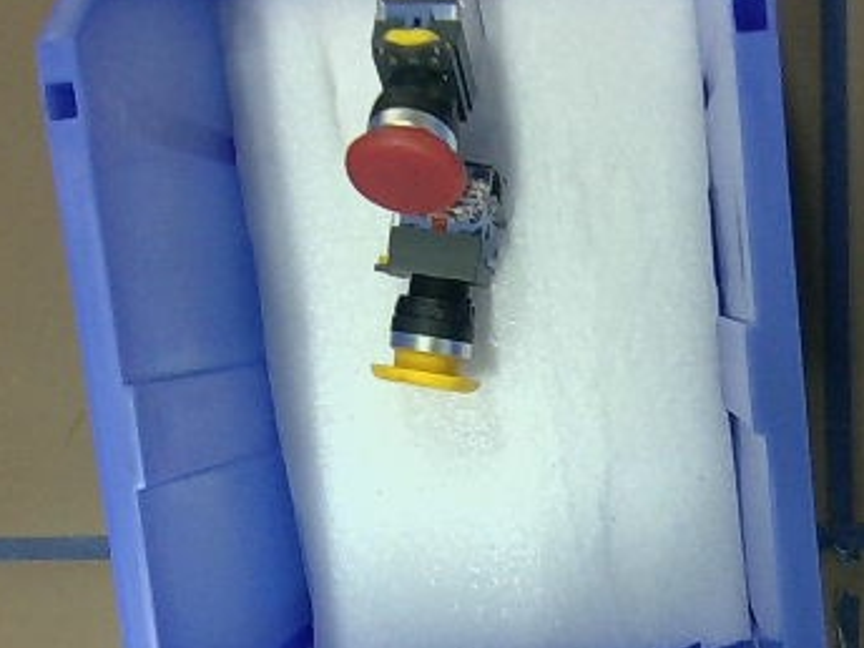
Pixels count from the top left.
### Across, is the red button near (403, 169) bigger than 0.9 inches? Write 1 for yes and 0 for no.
1

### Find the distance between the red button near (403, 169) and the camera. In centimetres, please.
Roughly 37.2 centimetres from the viewpoint.

